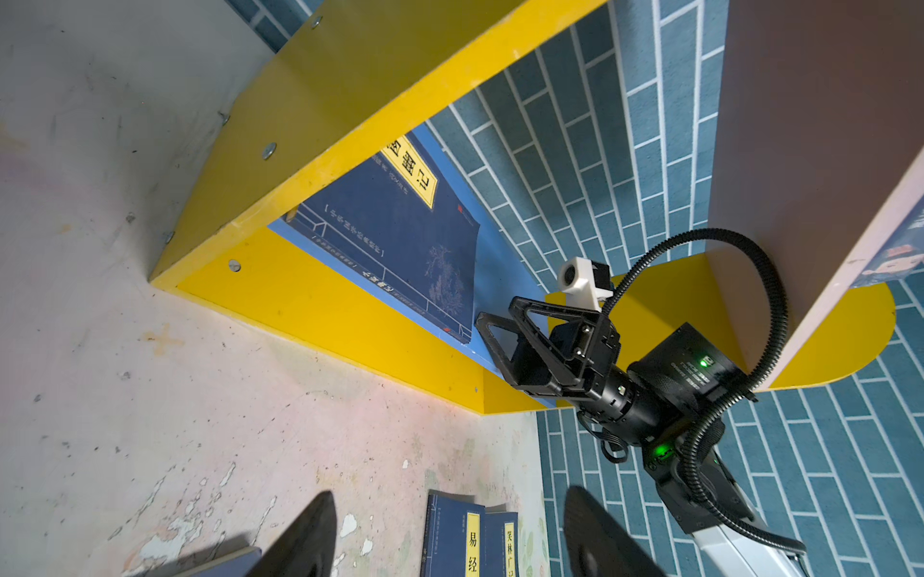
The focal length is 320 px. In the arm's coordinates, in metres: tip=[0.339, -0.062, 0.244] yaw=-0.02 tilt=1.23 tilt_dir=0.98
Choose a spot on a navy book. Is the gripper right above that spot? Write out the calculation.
Navy book: pixel (390, 219)
Where the gripper would land: (137, 496)
Offset right in the picture ≈ 0.042 m
Offset up in the picture ≈ 0.166 m
Picture right, in the arm's axes = (cos(yaw), sin(yaw)) = (cos(-0.02), sin(-0.02)) = (1.000, -0.020)
Picture up, in the arm's axes = (-sin(yaw), cos(yaw)) = (0.020, 1.000)
Move = offset right × picture right + offset up × picture up = 0.042 × (1.000, -0.020) + 0.166 × (0.020, 1.000) = (0.045, 0.165) m
Goal = tip + move = (0.339, -0.062) + (0.045, 0.165) = (0.384, 0.103) m
Length of the move = √(0.045² + 0.165²) = 0.171 m
Lined up (within 0.02 m)? 0.171 ≥ 0.02, so no
